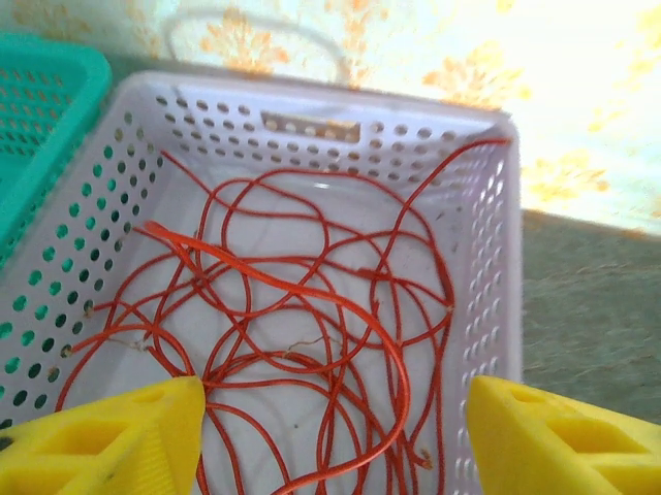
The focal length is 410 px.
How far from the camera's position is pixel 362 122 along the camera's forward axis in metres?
0.26

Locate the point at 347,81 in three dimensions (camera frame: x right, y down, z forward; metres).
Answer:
(0.008, -0.102, 0.253)

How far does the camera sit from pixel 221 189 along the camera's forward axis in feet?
1.03

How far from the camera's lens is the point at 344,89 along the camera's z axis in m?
0.26

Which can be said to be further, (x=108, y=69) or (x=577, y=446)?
(x=108, y=69)

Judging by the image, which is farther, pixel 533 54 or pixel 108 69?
pixel 108 69

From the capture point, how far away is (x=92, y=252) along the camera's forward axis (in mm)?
258

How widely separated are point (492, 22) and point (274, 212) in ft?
0.60

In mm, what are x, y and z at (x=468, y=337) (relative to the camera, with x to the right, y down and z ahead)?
(75, 52, 225)

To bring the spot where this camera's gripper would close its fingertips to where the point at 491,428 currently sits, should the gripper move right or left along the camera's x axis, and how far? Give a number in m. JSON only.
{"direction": "right", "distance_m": 0.031}

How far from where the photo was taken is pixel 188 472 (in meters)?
0.08

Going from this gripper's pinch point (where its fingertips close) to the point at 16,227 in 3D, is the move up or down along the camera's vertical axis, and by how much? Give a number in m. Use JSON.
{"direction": "up", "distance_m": 0.043}

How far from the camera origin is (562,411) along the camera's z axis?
72 mm

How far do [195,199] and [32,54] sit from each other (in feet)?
0.43

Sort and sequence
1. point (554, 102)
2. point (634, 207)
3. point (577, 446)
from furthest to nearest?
point (634, 207) > point (554, 102) > point (577, 446)

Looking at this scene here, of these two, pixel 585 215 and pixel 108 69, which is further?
pixel 585 215

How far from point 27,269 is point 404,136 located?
0.748 feet

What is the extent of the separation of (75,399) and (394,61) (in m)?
0.28

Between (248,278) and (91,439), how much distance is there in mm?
207

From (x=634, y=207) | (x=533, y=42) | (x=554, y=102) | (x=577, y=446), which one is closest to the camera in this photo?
(x=577, y=446)

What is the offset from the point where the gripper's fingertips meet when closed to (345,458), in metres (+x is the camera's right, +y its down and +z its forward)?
(0.006, 0.086, 0.133)

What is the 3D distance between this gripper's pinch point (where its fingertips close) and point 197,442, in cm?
3.2

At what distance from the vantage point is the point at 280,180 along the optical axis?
31.3 cm

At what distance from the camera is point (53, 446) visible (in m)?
0.07

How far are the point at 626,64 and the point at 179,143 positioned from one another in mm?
287

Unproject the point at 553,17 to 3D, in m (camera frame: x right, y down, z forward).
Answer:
(0.103, -0.107, 0.188)

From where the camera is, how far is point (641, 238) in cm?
28.9
